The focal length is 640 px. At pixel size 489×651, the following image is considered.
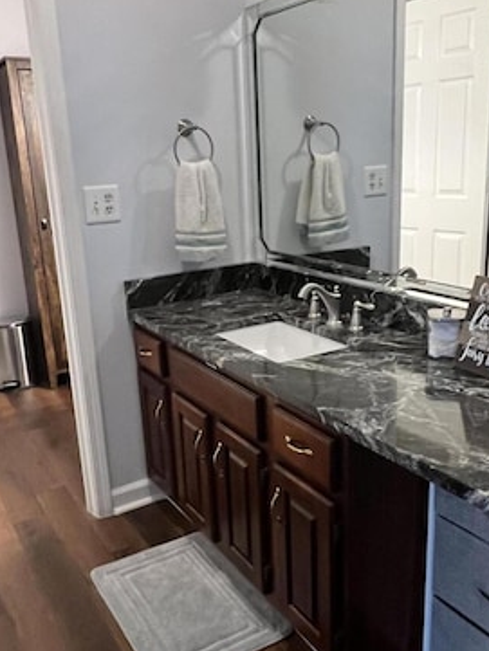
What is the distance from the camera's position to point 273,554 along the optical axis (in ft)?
5.77

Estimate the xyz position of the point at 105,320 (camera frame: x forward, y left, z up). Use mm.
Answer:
(2345, 513, 16)

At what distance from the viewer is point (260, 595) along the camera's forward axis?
201cm

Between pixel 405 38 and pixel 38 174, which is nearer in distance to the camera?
pixel 405 38

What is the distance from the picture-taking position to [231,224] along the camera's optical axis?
2.55 metres

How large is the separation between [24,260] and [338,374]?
9.00 feet

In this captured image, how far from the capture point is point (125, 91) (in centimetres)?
223

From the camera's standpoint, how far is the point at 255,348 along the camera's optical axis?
204 centimetres

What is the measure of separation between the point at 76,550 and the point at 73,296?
0.92 metres

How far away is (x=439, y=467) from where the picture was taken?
1.15 metres

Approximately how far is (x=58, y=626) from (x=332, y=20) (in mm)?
2094

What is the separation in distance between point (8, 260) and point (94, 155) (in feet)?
6.45

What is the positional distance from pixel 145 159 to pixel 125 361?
75 centimetres

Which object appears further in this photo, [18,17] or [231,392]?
[18,17]

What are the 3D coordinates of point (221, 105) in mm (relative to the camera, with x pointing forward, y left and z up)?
(2441, 93, 822)

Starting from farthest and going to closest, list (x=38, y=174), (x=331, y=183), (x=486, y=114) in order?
(x=38, y=174) > (x=331, y=183) > (x=486, y=114)

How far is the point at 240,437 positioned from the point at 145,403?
0.75m

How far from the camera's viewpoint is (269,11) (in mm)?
2334

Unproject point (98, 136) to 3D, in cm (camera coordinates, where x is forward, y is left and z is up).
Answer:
(221, 50, 64)

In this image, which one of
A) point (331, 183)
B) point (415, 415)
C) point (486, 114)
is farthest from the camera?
point (331, 183)

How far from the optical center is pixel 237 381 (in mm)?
1742

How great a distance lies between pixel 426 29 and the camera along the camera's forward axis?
179cm

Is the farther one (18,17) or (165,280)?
(18,17)
